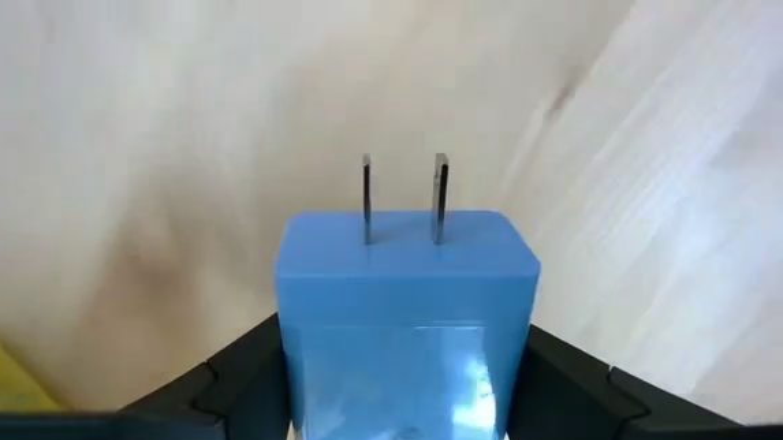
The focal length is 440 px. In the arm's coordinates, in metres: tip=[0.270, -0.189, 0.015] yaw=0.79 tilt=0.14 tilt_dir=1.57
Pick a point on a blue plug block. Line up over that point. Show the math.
Blue plug block: at (403, 343)
Spot straight below the gripper: (390, 327)
Error right in the image ≈ -0.003 m
Error up in the image ≈ 0.011 m (measured in the arm's xy plane; from this camera angle, the point appears below the landing spot)
Image right, in the arm's axes = (cos(yaw), sin(yaw)) = (cos(0.79), sin(0.79)) = (0.704, 0.710)
Image up, in the arm's axes = (-sin(yaw), cos(yaw)) = (-0.710, 0.704)
Move = error right × image right + error up × image up = -0.003 × (0.704, 0.710) + 0.011 × (-0.710, 0.704) = (-0.010, 0.006) m
New position = tip + move = (0.270, -0.189) + (-0.010, 0.006) = (0.260, -0.183) m
Distance to move = √((-0.010)² + 0.006²) = 0.012 m
Lined up before moving (within 0.02 m)? 0.012 < 0.02, so yes
